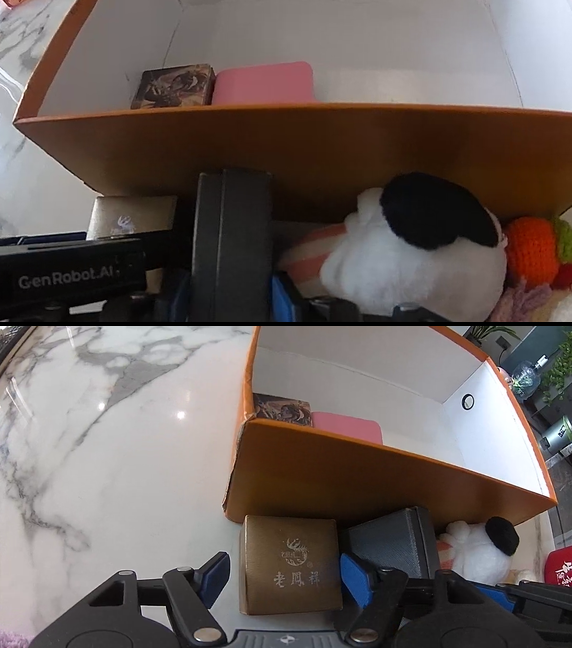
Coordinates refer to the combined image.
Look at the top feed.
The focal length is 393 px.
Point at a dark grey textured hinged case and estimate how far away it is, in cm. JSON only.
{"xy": [232, 251], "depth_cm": 13.8}
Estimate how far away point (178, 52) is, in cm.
32.7
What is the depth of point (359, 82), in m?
0.264
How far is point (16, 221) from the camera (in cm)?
30.7
